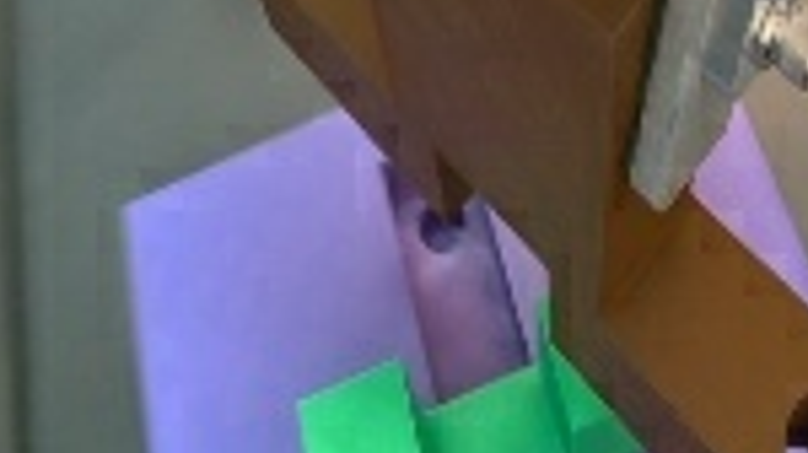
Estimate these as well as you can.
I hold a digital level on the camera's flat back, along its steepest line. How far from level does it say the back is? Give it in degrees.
25 degrees.
